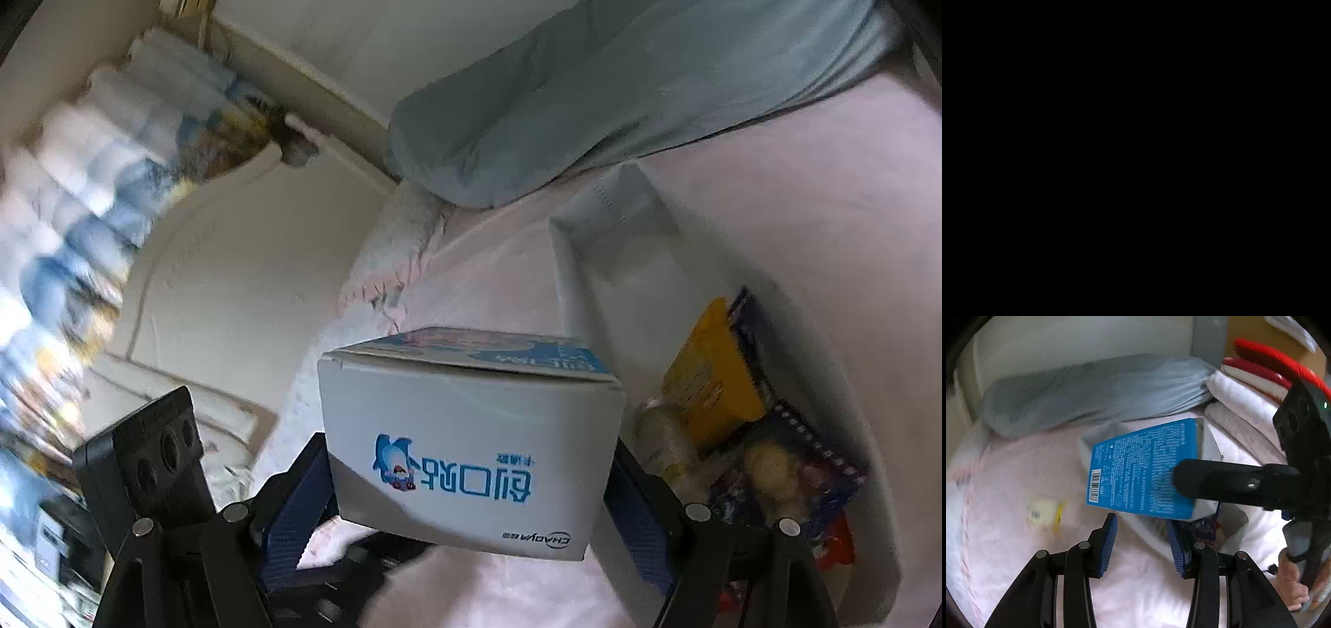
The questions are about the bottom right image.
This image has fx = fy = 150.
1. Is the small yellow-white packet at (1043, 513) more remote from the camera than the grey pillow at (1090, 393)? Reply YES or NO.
NO
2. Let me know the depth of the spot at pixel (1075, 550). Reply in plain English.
About 3.0 inches.
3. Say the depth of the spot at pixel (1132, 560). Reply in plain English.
I'd say 9.0 inches.
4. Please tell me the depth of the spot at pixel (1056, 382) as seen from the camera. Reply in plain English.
About 19.9 inches from the camera.
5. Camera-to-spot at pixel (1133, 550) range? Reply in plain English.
I'd say 9.6 inches.
